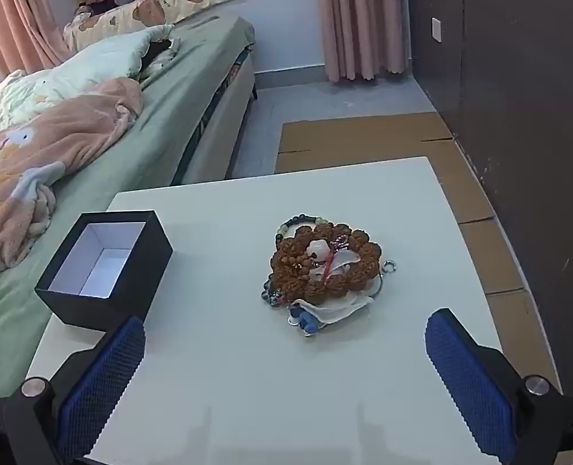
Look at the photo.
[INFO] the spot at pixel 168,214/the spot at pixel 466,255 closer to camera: spot at pixel 466,255
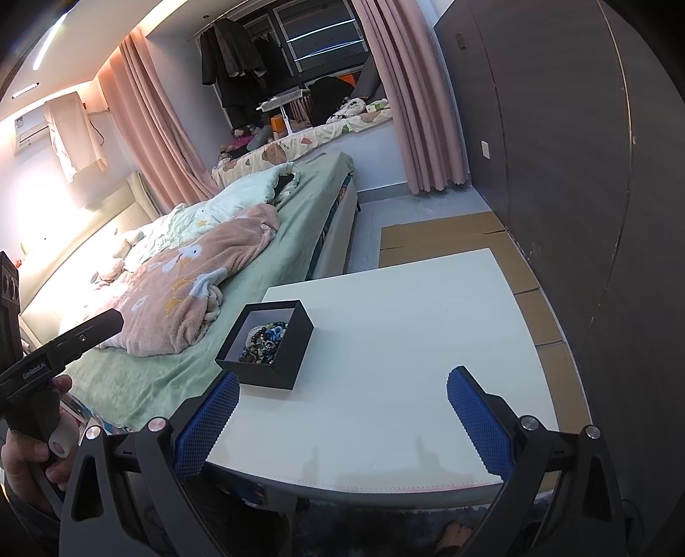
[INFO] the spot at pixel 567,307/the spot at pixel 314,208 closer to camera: spot at pixel 567,307
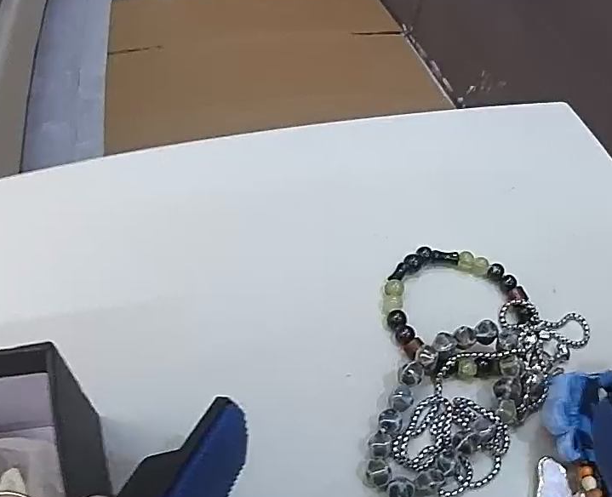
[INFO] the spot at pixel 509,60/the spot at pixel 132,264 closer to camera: spot at pixel 132,264
